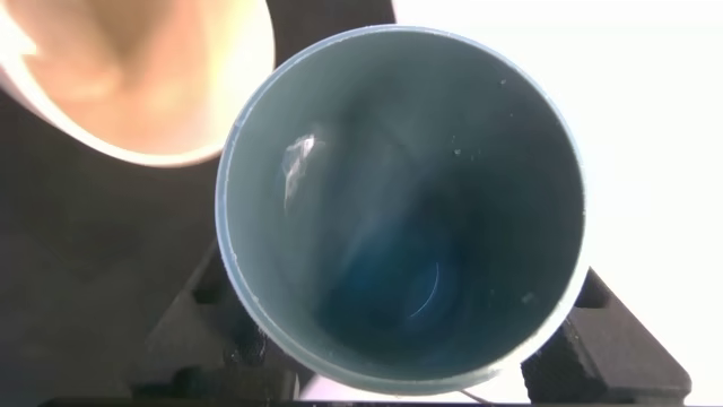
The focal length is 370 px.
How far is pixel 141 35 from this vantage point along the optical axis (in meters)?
0.169

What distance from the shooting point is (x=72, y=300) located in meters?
0.195

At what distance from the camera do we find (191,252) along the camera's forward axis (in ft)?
0.800

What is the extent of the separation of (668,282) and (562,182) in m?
0.482

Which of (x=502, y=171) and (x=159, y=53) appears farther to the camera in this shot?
(x=159, y=53)

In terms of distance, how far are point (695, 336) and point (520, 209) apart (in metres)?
0.515

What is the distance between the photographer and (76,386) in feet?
0.679

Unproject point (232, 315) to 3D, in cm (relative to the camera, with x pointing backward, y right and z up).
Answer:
(-7.8, -2.7, -2.3)

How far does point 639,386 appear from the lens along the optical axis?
64 millimetres

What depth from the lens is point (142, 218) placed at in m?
0.215

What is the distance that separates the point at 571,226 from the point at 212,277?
0.078 m

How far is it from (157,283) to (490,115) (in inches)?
8.83

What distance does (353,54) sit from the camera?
80mm

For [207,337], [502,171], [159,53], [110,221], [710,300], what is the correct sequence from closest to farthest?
[207,337]
[502,171]
[159,53]
[110,221]
[710,300]

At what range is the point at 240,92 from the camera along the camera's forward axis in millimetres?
139

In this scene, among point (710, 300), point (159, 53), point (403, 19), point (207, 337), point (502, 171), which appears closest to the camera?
point (207, 337)

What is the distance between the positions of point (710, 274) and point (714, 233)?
1.89 inches

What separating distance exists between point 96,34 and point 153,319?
0.166 metres

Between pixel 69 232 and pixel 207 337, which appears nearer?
pixel 207 337

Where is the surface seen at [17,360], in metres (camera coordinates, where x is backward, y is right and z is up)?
(-0.183, -0.171, -0.076)

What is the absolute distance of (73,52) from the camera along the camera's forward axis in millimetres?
169

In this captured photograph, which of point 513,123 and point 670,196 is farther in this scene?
point 670,196

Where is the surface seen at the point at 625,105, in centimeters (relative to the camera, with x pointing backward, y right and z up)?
(-39.7, 29.2, 11.2)
